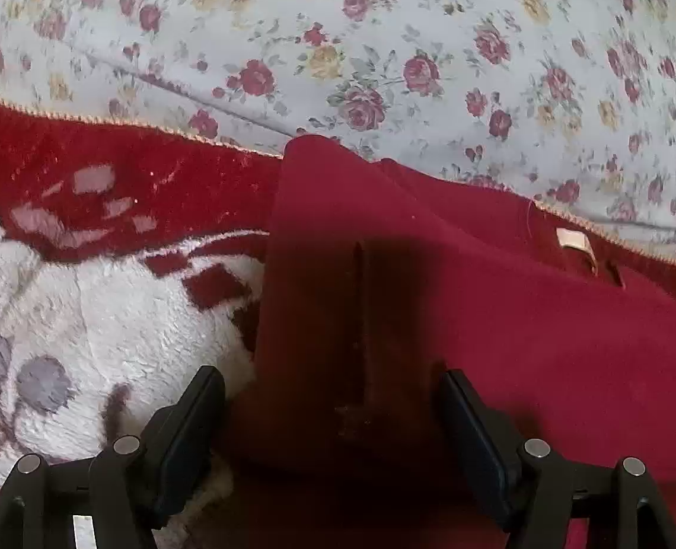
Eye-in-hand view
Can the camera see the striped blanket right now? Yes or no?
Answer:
no
